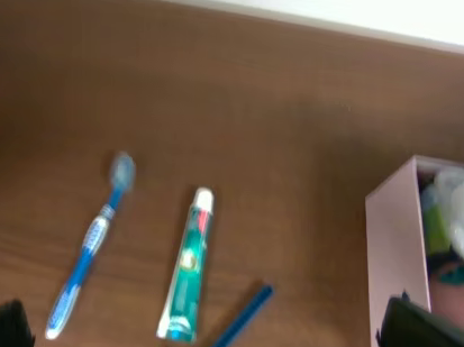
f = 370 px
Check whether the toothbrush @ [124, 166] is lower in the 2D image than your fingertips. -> No.
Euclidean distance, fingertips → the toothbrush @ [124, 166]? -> 30.1 cm.
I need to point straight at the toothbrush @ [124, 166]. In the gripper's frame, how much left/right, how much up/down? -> Left by 8.8 cm; down by 7.3 cm.
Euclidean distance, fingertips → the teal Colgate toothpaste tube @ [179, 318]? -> 24.3 cm.
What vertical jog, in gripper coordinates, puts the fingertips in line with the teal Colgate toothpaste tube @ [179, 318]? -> Down by 17.3 cm.
